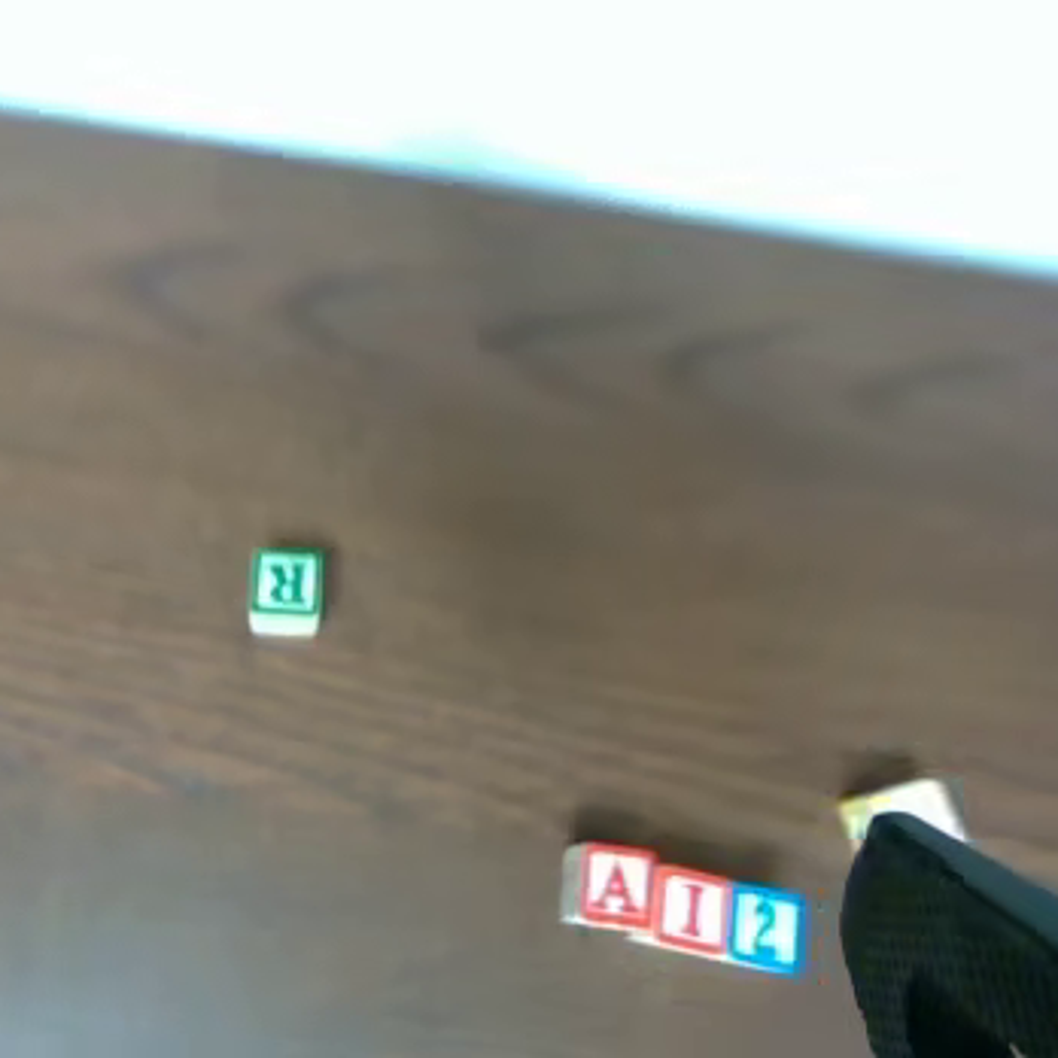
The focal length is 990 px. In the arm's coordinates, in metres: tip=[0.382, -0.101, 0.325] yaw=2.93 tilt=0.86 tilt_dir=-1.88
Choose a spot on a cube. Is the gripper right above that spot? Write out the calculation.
Cube: at (290, 570)
Going straight down, the gripper lands at: (279, 910)
Offset right in the image ≈ -0.003 m
Offset up in the image ≈ 0.138 m
Image right, in the arm's axes = (cos(yaw), sin(yaw)) = (cos(2.93), sin(2.93)) = (-0.978, 0.210)
Image up, in the arm's axes = (-sin(yaw), cos(yaw)) = (-0.210, -0.978)
Move = offset right × image right + offset up × image up = -0.003 × (-0.978, 0.210) + 0.138 × (-0.210, -0.978) = (-0.026, -0.136) m
New position = tip + move = (0.382, -0.101) + (-0.026, -0.136) = (0.356, -0.237) m
Distance to move = √((-0.026)² + (-0.136)²) = 0.138 m
Lined up (within 0.02 m)? 0.138 ≥ 0.02, so no
